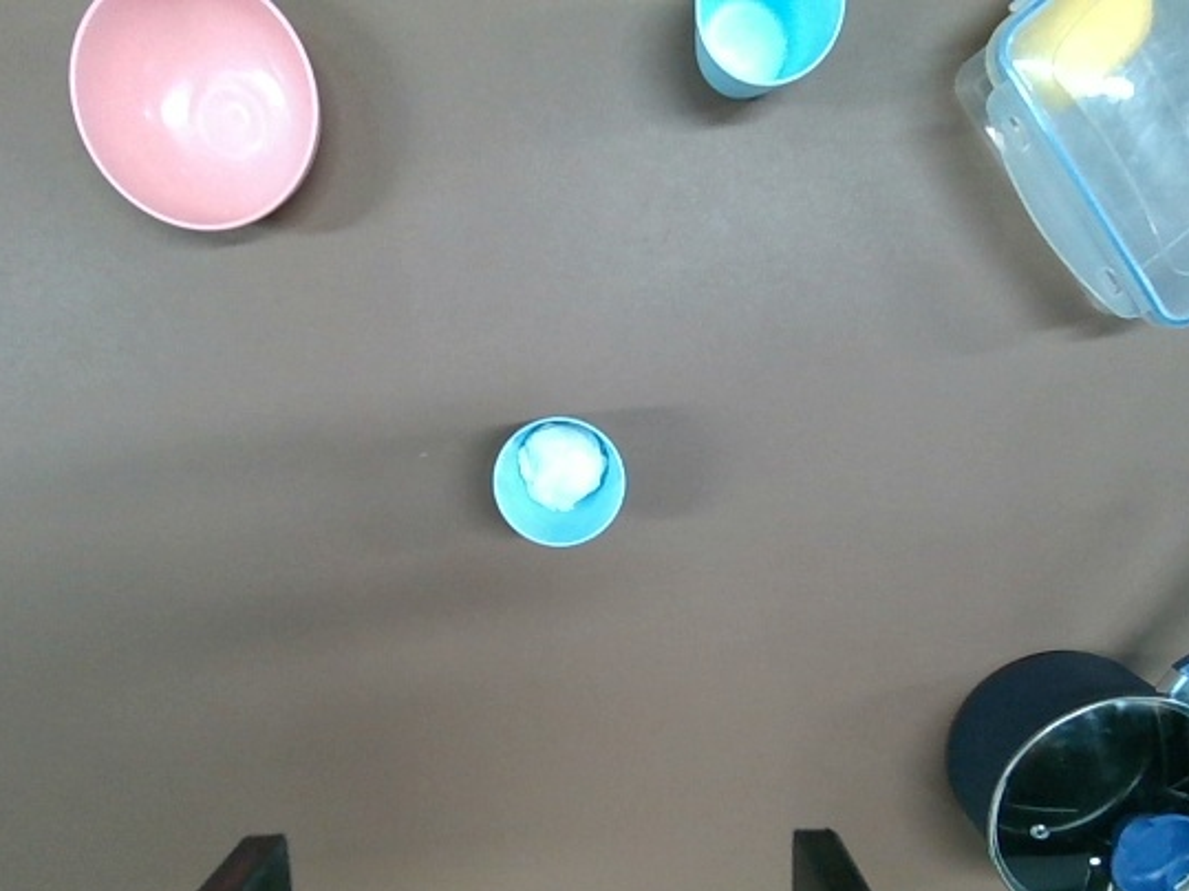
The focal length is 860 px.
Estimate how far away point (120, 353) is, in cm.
55.5
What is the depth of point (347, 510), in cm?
58.4
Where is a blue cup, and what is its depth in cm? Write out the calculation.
Location: (755, 45)
Edges: (695, 49), (830, 49)
Apparent span = 830 - 695 = 135 px
Actual span ≈ 7.2 cm
Depth = focal length · actual span / apparent span = 860 · 7.2 / 135 = 45.9 cm
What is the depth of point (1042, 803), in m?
0.61
